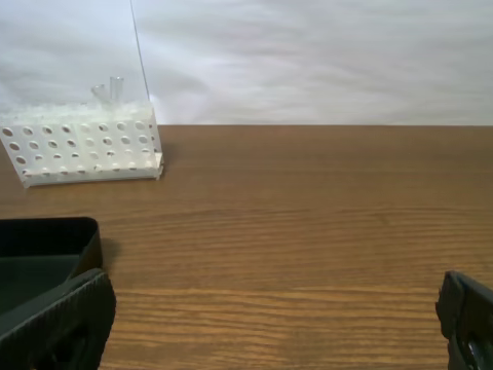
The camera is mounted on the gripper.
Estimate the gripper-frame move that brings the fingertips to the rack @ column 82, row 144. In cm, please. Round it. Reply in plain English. Using the gripper's own axes, the move from the fingertips to the rack @ column 82, row 144 is 26 cm to the left, 8 cm down and 33 cm forward.
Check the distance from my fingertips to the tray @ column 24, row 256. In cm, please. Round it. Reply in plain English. The tray @ column 24, row 256 is located 35 cm from the end effector's fingertips.
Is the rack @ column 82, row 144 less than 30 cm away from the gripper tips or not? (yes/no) no
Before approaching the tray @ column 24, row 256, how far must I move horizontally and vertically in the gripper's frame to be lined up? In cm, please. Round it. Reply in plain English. Aligning the claw with the tray @ column 24, row 256 in the gripper's frame takes 26 cm to the left and 15 cm down.
